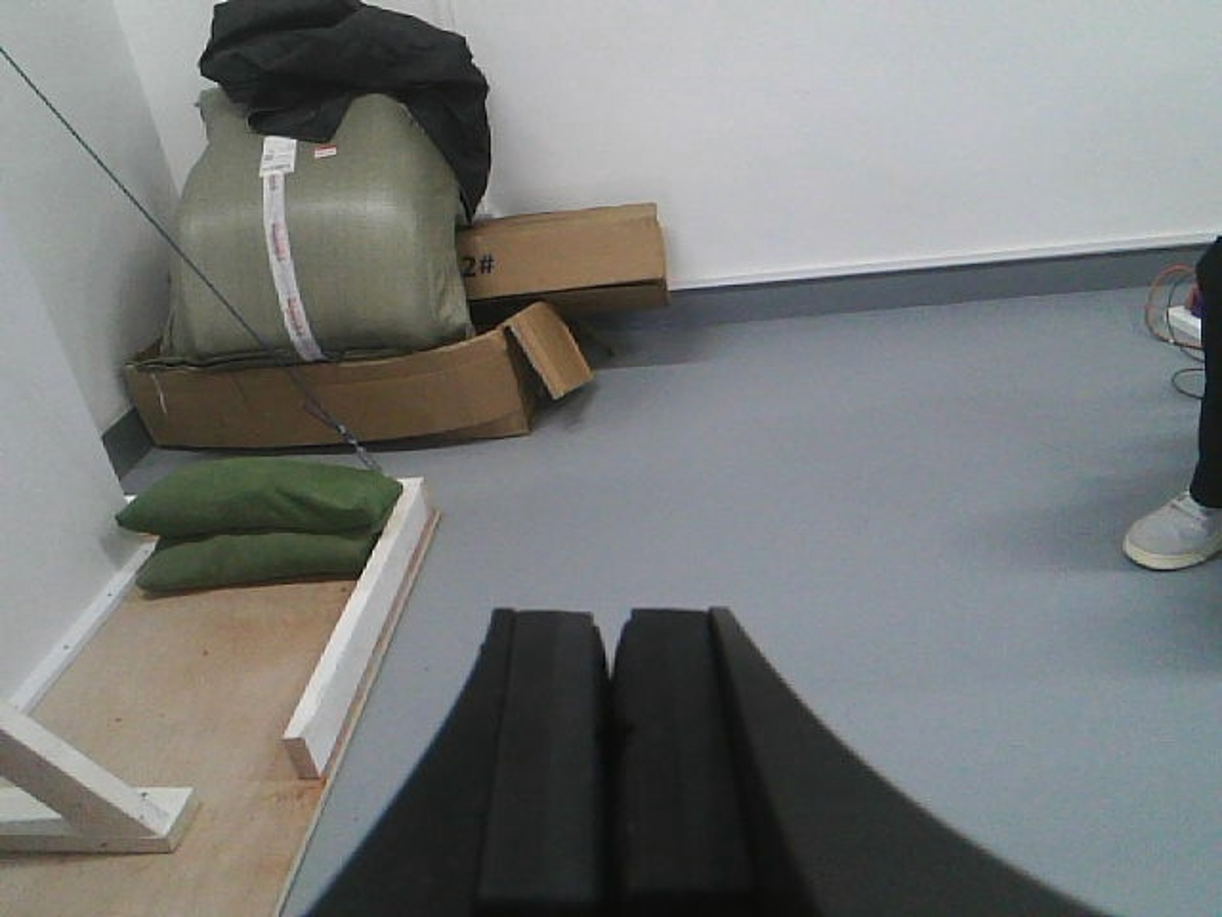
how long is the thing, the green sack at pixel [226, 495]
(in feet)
1.5ft.
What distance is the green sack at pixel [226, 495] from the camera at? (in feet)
5.4ft.
